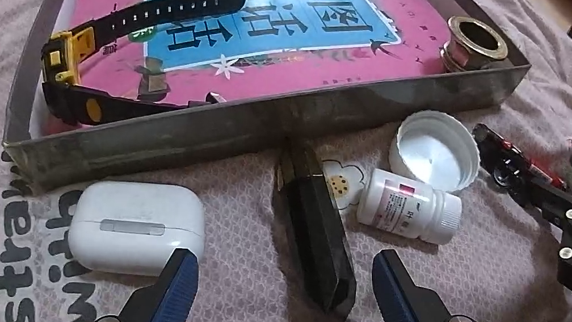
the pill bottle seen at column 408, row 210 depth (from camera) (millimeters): 150
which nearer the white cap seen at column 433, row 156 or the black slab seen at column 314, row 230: black slab
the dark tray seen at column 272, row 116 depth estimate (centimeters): 15
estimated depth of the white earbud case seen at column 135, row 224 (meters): 0.13
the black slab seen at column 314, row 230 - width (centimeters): 2
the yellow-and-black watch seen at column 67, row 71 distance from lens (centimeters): 13
